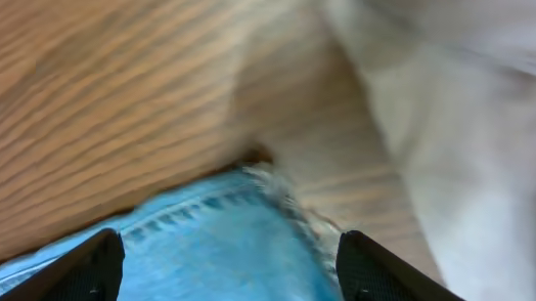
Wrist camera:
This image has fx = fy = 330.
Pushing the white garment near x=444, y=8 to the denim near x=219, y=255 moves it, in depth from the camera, farther
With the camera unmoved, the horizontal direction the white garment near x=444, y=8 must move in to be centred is left.
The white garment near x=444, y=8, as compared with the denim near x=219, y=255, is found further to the right in the image.
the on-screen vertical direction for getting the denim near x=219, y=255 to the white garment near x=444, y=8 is up
